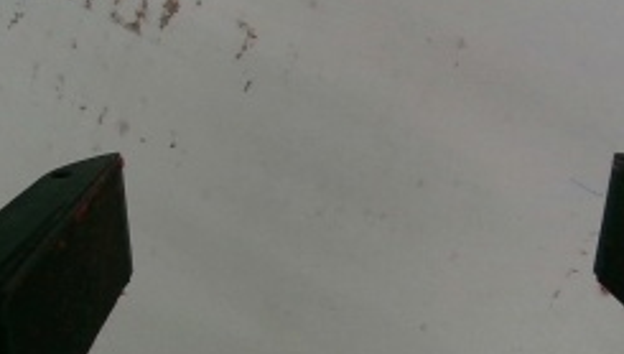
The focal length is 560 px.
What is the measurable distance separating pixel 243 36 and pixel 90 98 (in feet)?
0.237

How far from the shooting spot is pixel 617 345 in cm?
23.8

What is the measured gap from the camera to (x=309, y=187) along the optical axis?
0.769 ft

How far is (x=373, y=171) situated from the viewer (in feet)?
0.752

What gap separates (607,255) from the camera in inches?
3.74

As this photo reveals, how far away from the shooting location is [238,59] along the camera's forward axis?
22.3 centimetres

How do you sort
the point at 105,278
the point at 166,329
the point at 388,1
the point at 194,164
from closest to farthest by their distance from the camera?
1. the point at 105,278
2. the point at 388,1
3. the point at 194,164
4. the point at 166,329

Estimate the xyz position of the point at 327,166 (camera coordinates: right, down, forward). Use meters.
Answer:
(0.006, -0.004, 0.231)

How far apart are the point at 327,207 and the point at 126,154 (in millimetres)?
90

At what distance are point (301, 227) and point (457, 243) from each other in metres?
0.066

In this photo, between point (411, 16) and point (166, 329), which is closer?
point (411, 16)

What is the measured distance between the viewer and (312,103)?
8.83 inches

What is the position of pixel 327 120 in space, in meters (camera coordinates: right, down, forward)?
(0.006, -0.023, 0.226)

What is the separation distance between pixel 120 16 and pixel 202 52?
0.037 m

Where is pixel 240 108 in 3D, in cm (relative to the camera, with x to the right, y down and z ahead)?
(-2.9, -2.9, 22.8)

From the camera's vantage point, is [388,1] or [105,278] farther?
[388,1]

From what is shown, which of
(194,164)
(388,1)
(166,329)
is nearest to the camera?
(388,1)

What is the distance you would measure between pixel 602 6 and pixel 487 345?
0.481 ft

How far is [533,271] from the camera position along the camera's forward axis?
0.234 metres

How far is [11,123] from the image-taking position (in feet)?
0.794

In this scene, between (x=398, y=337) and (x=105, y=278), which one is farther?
(x=398, y=337)

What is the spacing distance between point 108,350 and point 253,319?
0.074 metres

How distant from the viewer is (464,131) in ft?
0.724
